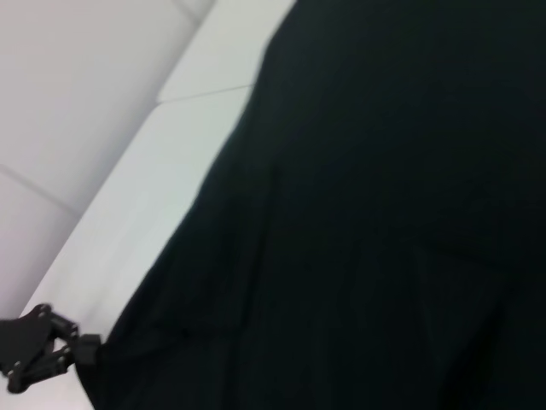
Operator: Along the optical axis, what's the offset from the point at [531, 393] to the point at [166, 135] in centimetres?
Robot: 48.3 centimetres
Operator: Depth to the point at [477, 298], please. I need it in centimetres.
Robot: 29.9 centimetres
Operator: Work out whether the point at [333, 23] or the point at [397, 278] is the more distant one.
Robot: the point at [333, 23]
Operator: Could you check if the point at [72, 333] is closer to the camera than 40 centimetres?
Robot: no
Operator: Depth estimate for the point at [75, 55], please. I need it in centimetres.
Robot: 80.2 centimetres
